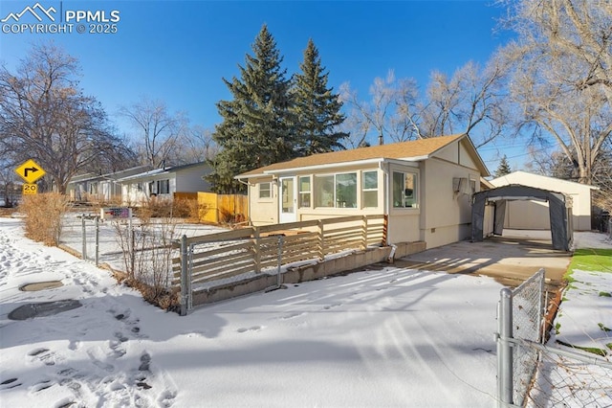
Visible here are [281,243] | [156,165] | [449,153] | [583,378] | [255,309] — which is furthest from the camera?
[156,165]

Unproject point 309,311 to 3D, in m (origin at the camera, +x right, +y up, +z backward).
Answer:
(0.05, -1.50, -4.30)

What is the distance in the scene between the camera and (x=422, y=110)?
30.3m

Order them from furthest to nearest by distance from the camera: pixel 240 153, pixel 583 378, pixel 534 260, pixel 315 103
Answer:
pixel 315 103 > pixel 240 153 > pixel 534 260 > pixel 583 378

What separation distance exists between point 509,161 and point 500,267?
4156 centimetres

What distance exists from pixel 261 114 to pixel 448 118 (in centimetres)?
1880

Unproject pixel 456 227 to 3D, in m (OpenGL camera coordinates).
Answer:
(5.87, -0.91, -12.02)

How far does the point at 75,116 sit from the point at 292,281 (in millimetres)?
21199

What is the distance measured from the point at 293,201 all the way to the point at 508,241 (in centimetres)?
878

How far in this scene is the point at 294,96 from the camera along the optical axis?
22281mm

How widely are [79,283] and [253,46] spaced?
20790 mm

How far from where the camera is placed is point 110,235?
37.8ft

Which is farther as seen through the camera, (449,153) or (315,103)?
(315,103)

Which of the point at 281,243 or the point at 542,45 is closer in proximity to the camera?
the point at 281,243

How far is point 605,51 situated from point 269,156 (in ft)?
54.2

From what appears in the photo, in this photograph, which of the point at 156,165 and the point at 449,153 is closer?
the point at 449,153

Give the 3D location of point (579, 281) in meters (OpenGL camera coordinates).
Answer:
(5.29, -1.49, -5.95)

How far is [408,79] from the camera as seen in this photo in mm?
30312

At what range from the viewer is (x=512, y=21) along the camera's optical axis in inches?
461

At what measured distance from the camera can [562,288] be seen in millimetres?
5562

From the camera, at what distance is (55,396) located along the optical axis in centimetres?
245

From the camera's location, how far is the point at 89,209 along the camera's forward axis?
609 inches

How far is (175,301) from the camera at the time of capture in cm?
434
